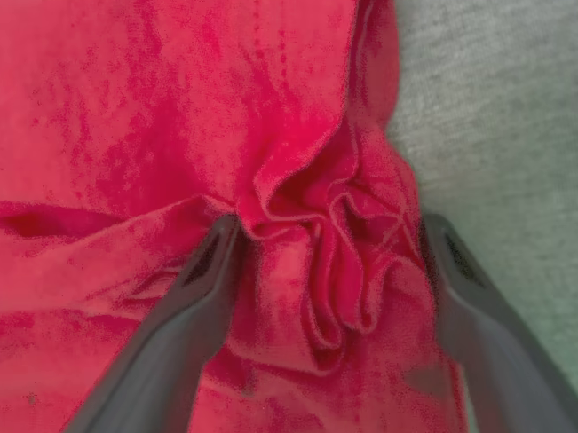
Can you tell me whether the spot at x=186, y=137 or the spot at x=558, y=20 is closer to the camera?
the spot at x=558, y=20
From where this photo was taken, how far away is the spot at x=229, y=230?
about 3.8 inches
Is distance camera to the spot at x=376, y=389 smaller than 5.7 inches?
yep
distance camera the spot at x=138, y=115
about 3.8 inches
